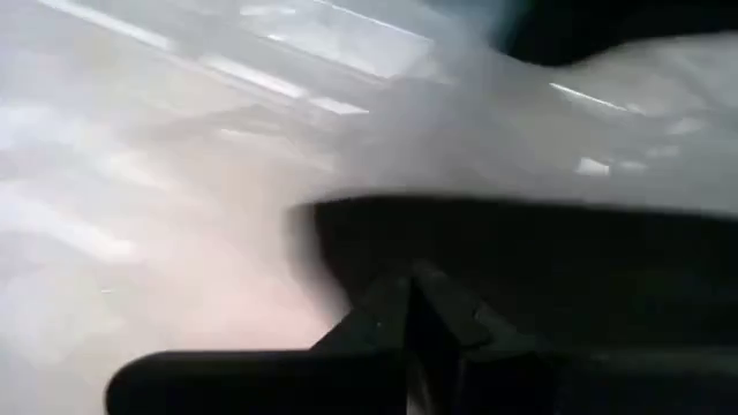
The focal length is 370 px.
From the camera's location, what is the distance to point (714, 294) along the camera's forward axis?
106 millimetres

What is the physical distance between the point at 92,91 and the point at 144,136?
23mm

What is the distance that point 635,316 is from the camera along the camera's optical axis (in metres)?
0.113

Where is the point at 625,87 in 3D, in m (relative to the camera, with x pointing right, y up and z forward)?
(0.059, 0.029, 0.089)

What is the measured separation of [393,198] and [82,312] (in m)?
0.166

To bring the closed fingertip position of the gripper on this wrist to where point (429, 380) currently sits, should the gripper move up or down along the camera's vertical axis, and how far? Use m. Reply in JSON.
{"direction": "down", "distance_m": 0.019}

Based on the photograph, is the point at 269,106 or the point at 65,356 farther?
the point at 65,356

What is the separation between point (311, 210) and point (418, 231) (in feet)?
0.116

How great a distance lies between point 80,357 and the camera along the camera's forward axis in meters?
0.191

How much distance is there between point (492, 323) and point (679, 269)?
7.6 cm

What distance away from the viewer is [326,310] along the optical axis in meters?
0.140

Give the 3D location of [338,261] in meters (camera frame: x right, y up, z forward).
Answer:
(-0.013, -0.018, 0.130)

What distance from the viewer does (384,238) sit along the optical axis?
122 millimetres

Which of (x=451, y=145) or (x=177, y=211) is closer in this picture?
(x=451, y=145)

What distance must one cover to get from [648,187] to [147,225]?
168mm

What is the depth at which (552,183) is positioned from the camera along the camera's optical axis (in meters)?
0.103

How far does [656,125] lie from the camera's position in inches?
3.59

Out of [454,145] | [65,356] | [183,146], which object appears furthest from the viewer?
[65,356]

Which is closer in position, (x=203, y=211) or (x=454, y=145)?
(x=454, y=145)

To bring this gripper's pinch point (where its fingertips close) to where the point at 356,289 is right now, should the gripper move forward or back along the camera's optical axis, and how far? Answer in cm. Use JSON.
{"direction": "forward", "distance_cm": 2.3}

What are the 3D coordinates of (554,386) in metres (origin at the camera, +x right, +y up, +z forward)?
(0.017, -0.017, 0.036)

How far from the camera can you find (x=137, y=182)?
138 mm

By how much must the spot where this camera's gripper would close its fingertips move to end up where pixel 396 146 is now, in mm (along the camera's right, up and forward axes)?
(-5, 36, 0)

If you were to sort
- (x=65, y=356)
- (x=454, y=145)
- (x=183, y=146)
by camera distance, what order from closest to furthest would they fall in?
(x=454, y=145) → (x=183, y=146) → (x=65, y=356)

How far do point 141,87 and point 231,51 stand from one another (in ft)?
0.123

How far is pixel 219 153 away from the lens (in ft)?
0.410

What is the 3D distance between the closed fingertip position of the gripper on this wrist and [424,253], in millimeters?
12
